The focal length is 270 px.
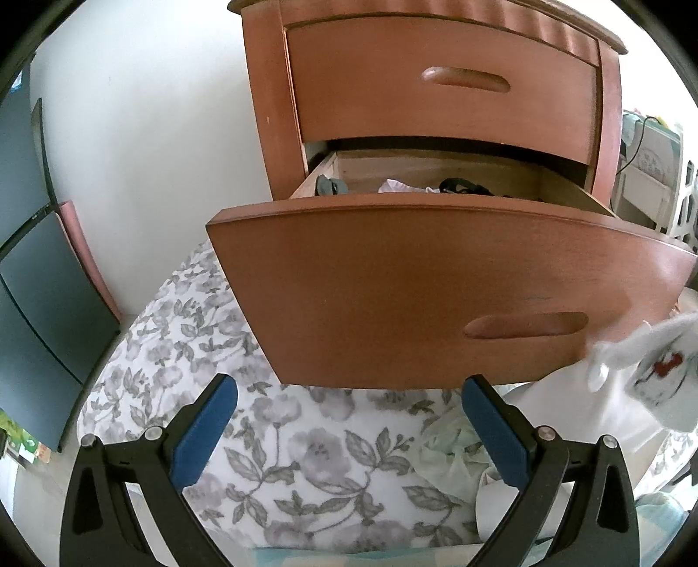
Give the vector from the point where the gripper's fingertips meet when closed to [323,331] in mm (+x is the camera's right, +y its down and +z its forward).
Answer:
(-15, -16, 31)

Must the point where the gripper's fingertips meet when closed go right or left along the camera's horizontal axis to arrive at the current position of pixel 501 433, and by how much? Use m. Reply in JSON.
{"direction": "right", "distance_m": 0.054}

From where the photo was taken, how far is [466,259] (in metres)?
0.12

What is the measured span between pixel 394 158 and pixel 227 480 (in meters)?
0.50

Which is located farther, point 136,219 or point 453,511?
point 136,219

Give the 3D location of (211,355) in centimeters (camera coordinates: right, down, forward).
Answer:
(-22.7, 9.2, 39.9)

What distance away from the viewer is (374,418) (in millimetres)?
303

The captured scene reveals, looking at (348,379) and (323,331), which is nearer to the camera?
(323,331)

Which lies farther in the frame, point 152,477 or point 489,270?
point 489,270

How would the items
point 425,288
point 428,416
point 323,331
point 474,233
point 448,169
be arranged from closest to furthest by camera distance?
point 474,233 → point 425,288 → point 323,331 → point 428,416 → point 448,169

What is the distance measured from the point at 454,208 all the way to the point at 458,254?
2.4 centimetres

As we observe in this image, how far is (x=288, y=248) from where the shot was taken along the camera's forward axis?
12.5 cm

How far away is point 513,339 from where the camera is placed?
0.493ft

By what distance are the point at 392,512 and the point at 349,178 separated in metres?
0.45

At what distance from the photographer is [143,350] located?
0.42 m

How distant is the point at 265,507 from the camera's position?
8.75 inches

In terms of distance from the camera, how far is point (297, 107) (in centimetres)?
23.8

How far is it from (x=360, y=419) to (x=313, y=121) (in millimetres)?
353

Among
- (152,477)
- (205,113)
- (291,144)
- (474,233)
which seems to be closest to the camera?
(152,477)

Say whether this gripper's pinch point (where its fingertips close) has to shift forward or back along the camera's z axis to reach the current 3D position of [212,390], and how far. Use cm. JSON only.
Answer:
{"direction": "back", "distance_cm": 3.7}

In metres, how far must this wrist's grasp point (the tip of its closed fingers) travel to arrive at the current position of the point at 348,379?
0.07

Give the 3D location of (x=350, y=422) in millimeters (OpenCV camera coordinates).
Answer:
(3, 149, 302)

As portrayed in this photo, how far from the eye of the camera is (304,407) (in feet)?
1.06

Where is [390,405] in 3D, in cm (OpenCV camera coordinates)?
(5.3, 13.2, 31.3)

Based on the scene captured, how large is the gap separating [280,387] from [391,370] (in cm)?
21.7

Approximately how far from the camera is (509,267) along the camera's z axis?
0.12m

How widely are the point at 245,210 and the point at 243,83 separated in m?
0.67
